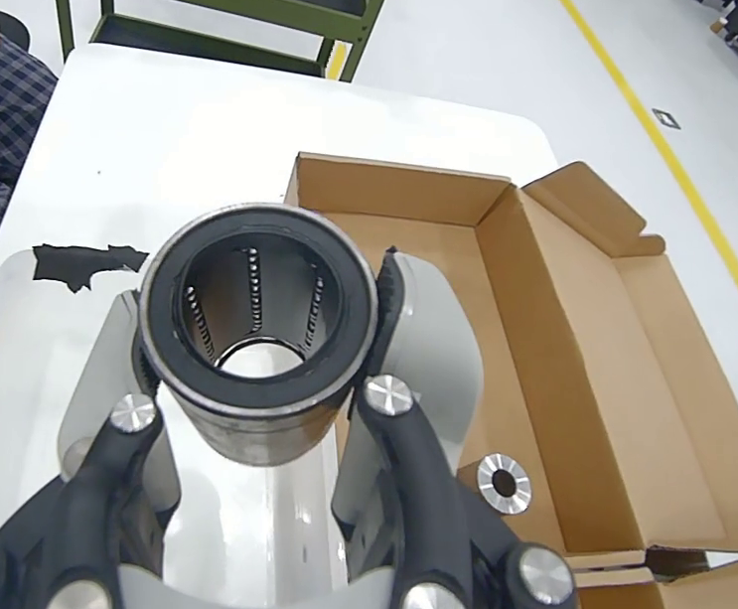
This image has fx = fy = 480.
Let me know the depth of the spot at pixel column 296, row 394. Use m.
0.099
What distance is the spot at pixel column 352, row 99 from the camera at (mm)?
563
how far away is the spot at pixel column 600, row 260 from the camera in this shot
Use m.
0.544
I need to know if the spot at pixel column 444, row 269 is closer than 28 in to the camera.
yes
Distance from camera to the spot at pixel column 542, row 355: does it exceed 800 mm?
no
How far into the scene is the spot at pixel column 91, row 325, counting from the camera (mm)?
312
